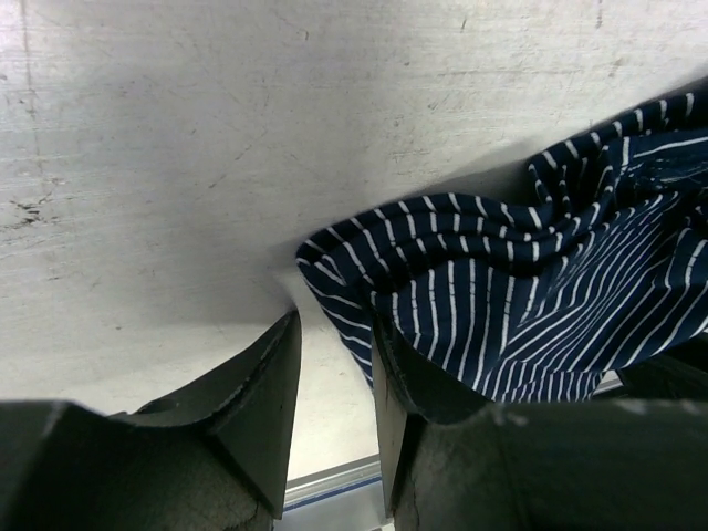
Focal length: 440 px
The scene depth at the underwear at (520, 299) is thirteen centimetres.
The scene depth at the spot at (294, 188) is ten centimetres.
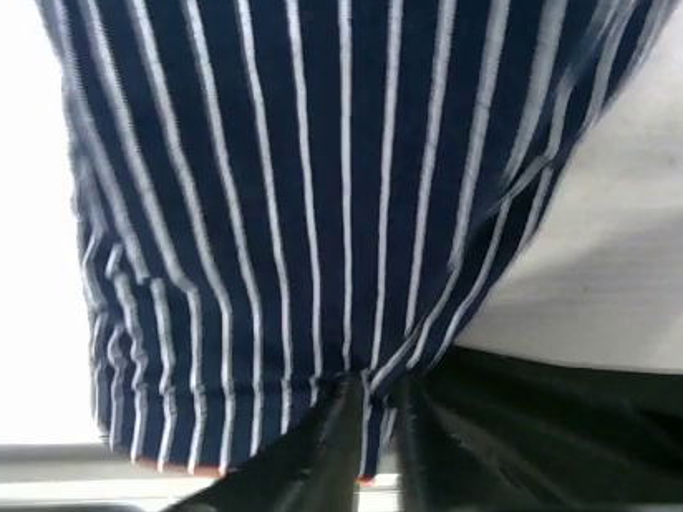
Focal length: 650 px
The scene depth at the striped cloth at (340, 153) is twelve centimetres.
The scene depth at the spot at (111, 164) is twelve centimetres.
